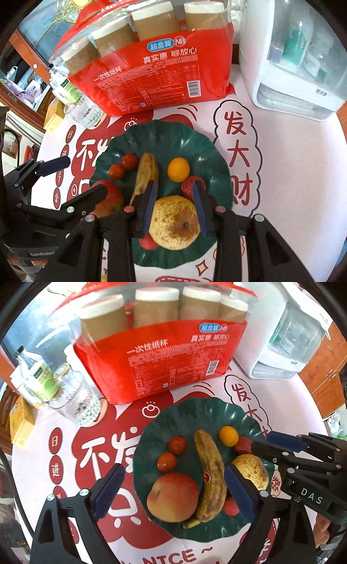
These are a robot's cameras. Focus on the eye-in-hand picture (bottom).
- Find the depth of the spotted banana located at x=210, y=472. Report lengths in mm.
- That's 171 mm.
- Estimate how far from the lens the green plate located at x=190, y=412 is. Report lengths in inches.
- 8.8 in or so.
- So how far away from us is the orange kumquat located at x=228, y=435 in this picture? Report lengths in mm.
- I'd estimate 200 mm.
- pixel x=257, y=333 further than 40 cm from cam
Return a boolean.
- false
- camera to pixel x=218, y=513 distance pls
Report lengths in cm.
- I'd say 17.4 cm.
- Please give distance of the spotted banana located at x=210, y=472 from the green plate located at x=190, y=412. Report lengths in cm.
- They're about 10.5 cm apart.
